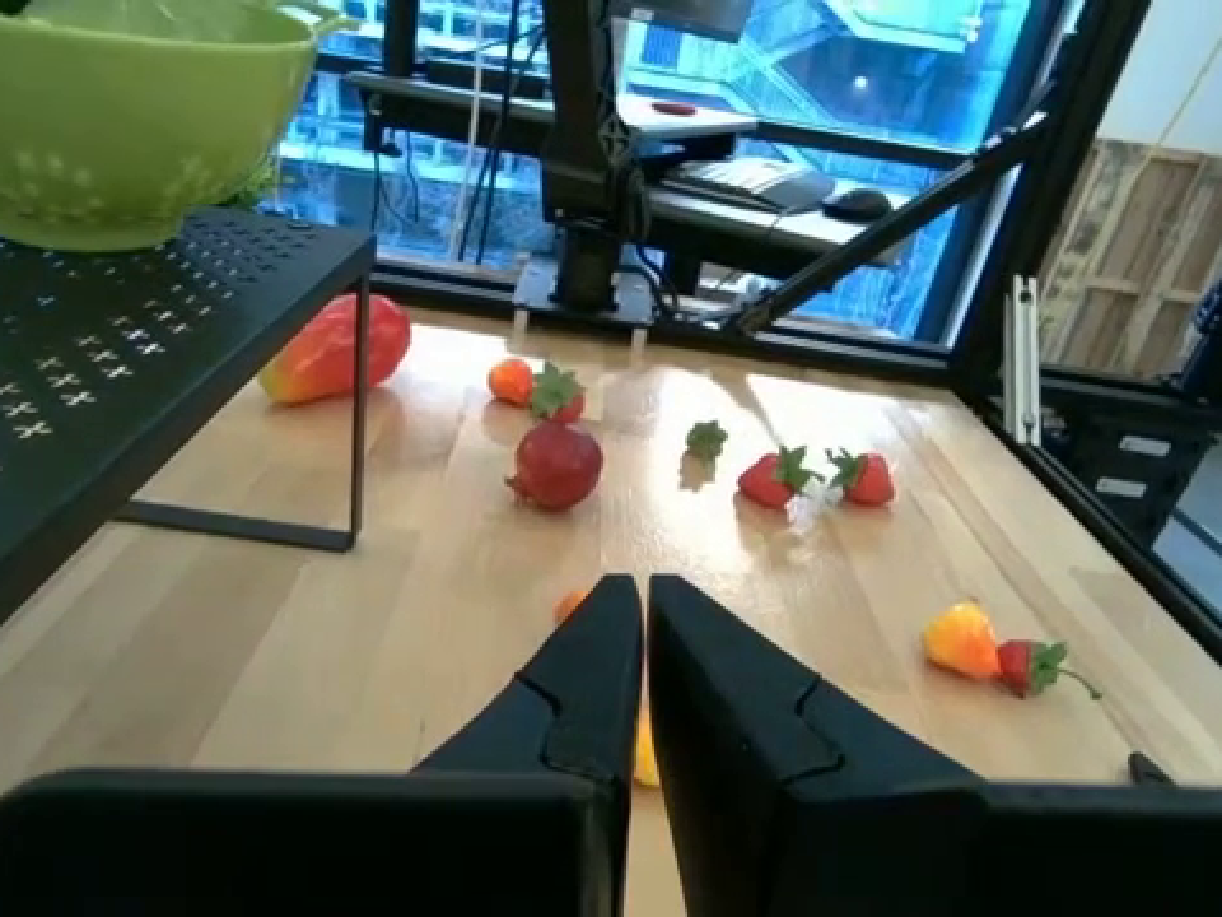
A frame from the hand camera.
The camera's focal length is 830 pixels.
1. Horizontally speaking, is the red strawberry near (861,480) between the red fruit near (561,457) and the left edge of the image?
No
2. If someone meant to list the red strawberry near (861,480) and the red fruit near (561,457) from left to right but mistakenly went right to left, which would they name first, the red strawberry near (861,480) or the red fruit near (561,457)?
The red strawberry
